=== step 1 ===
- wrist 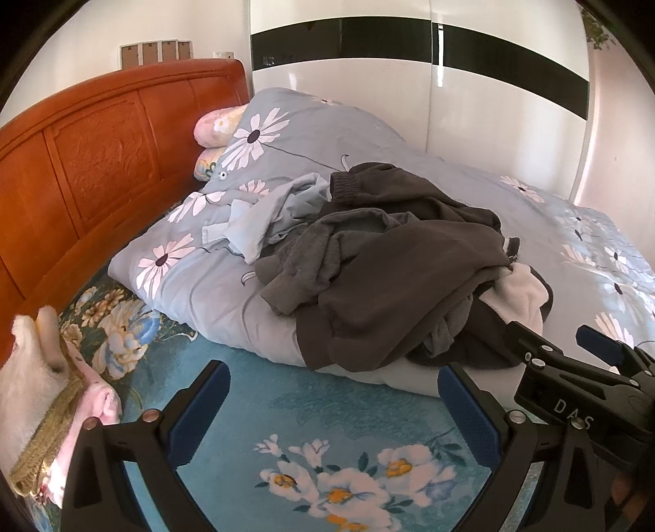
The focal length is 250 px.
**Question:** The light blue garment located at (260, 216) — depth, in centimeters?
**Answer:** 40.8

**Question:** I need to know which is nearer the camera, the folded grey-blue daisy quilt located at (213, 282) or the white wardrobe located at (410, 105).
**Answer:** folded grey-blue daisy quilt

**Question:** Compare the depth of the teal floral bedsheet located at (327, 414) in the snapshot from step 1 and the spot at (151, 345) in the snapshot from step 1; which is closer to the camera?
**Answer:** teal floral bedsheet located at (327, 414) in the snapshot from step 1

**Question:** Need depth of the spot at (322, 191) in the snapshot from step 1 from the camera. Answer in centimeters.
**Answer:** 45.7

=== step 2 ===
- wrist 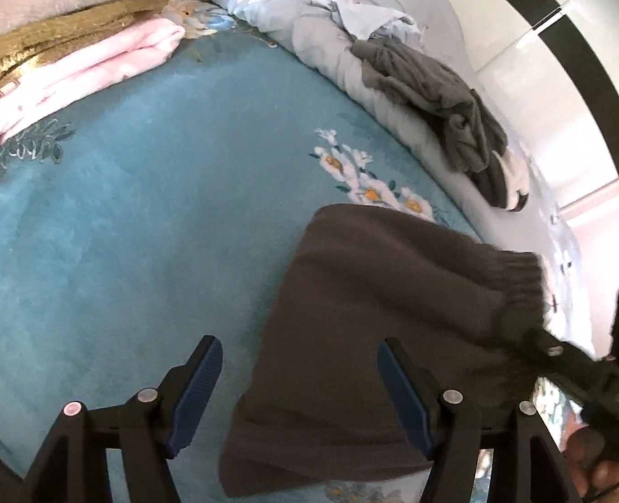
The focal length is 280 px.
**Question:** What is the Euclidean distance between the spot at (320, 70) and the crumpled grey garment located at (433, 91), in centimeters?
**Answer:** 18.6

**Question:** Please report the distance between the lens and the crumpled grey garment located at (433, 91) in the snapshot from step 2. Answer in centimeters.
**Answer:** 32.8

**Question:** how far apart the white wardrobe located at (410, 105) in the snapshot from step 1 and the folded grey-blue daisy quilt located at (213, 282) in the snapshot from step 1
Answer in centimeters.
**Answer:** 131.7

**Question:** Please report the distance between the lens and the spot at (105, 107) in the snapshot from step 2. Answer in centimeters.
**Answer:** 21.5

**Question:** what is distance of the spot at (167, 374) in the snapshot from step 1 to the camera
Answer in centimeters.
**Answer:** 31.3

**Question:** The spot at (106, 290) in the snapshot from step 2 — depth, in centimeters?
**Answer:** 16.9

